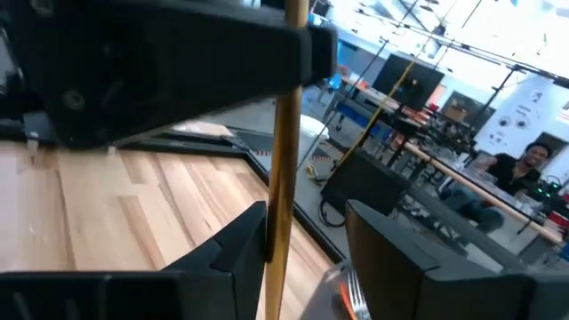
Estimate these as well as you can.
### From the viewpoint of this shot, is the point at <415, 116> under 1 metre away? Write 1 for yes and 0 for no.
0

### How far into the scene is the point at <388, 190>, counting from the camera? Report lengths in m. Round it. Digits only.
2.4

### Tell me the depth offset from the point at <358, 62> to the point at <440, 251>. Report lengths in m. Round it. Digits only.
-4.6

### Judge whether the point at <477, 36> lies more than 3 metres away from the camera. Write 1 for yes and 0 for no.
1

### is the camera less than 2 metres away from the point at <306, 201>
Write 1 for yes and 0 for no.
0

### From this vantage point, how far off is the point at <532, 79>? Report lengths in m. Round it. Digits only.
3.3

